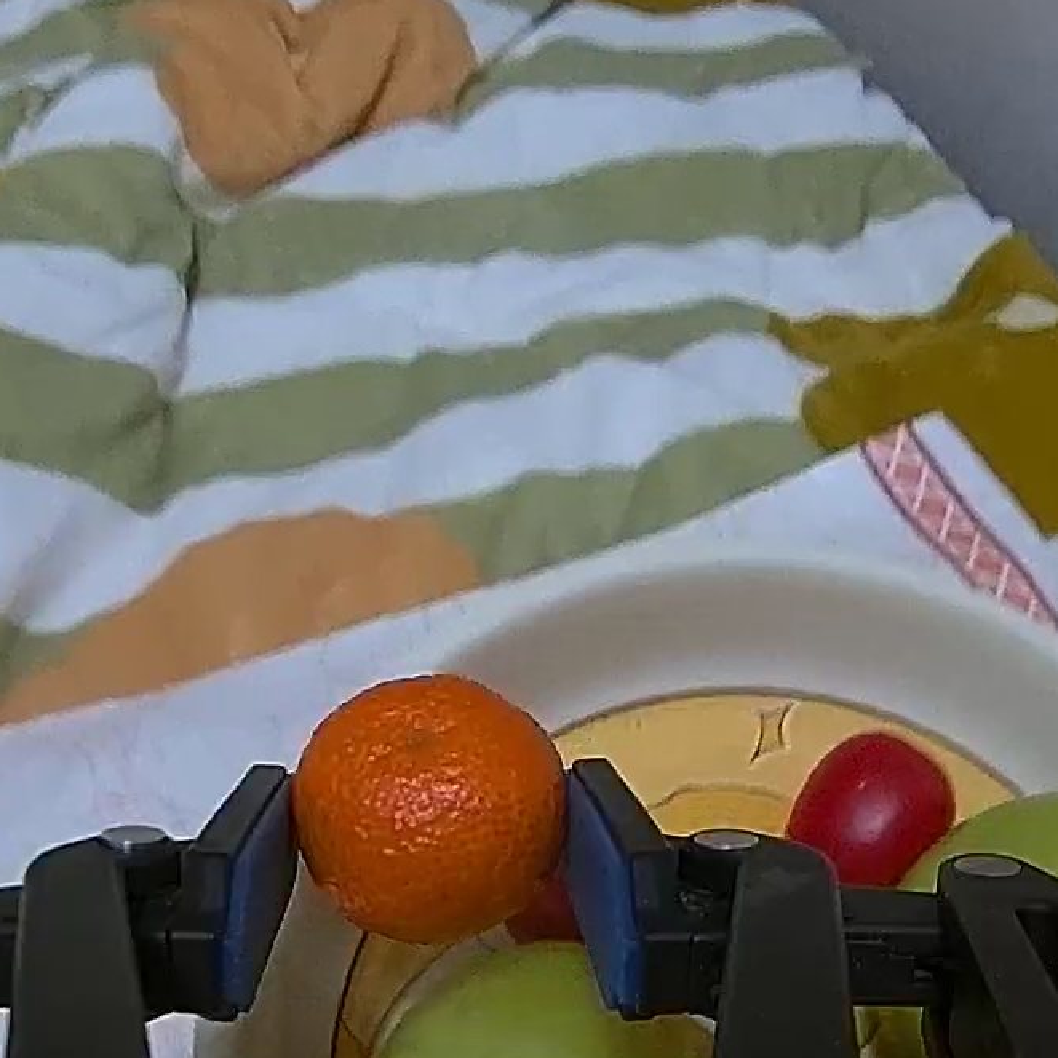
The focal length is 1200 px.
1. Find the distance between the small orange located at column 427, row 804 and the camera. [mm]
136 millimeters
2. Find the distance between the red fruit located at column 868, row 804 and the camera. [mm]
203 millimeters
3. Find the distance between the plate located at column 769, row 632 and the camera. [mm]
235 millimeters
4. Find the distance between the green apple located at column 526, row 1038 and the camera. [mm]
152 millimeters
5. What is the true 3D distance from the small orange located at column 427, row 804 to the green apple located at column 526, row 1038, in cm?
4.3 centimeters
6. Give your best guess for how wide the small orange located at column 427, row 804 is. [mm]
33 millimeters
